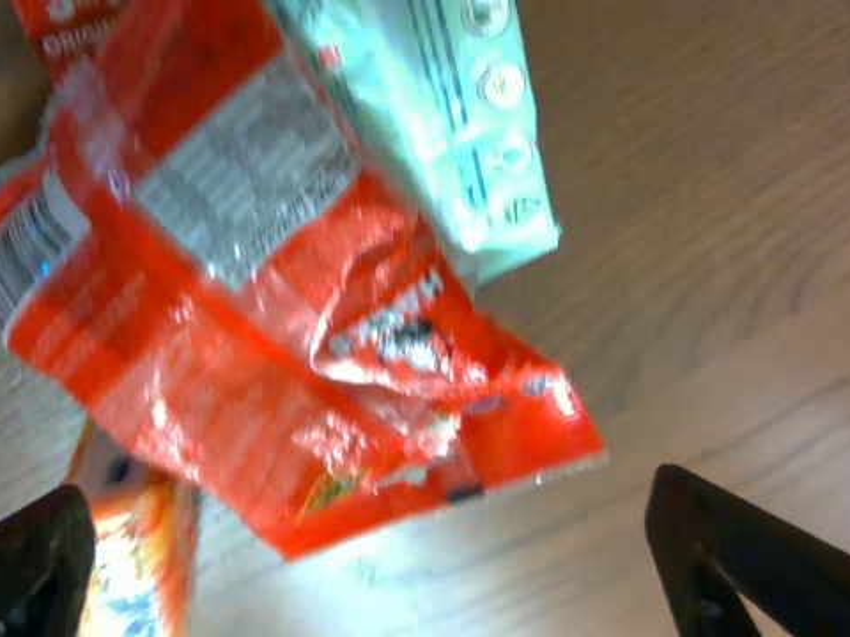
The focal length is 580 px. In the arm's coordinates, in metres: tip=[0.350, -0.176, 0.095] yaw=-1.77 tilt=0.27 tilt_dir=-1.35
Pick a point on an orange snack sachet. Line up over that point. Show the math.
Orange snack sachet: pixel (197, 264)
Where the gripper would land: (304, 388)
Error right in the image ≈ -0.023 m
Error up in the image ≈ 0.035 m
Image right, in the arm's axes = (cos(yaw), sin(yaw)) = (cos(-1.77), sin(-1.77)) = (-0.198, -0.980)
Image up, in the arm's axes = (-sin(yaw), cos(yaw)) = (0.980, -0.198)
Move = error right · image right + error up · image up = -0.023 · (-0.198, -0.980) + 0.035 · (0.980, -0.198) = (0.039, 0.016) m
Target = tip + move = (0.350, -0.176) + (0.039, 0.016) = (0.389, -0.160) m
Distance to move = √(0.039² + 0.016²) = 0.042 m
Lined up before the move (within 0.02 m)? 0.042 ≥ 0.02, so no
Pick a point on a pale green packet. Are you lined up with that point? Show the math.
Pale green packet: pixel (418, 61)
Where the gripper would land: (304, 388)
Error right in the image ≈ 0.035 m
Error up in the image ≈ 0.079 m
Image right, in the arm's axes = (cos(yaw), sin(yaw)) = (cos(-1.77), sin(-1.77)) = (-0.198, -0.980)
Image up, in the arm's axes = (-sin(yaw), cos(yaw)) = (0.980, -0.198)
Move = error right · image right + error up · image up = 0.035 · (-0.198, -0.980) + 0.079 · (0.980, -0.198) = (0.070, -0.050) m
Target = tip + move = (0.350, -0.176) + (0.070, -0.050) = (0.420, -0.226) m
Distance to move = √(0.070² + (-0.050)²) = 0.086 m
Lined up (within 0.02 m)? 0.086 ≥ 0.02, so no
